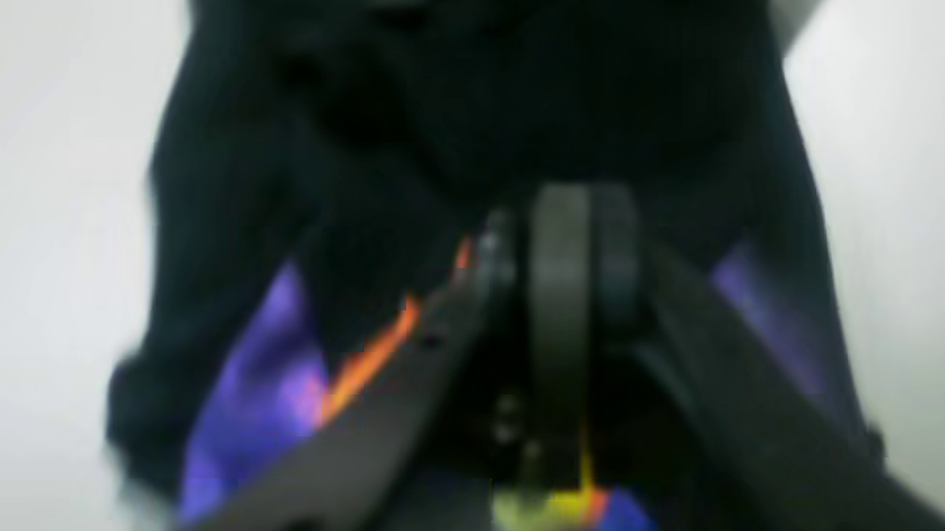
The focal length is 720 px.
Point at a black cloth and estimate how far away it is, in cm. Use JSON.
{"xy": [391, 99], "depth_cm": 25.4}
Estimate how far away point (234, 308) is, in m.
0.24
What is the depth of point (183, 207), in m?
0.24
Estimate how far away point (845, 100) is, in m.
0.28
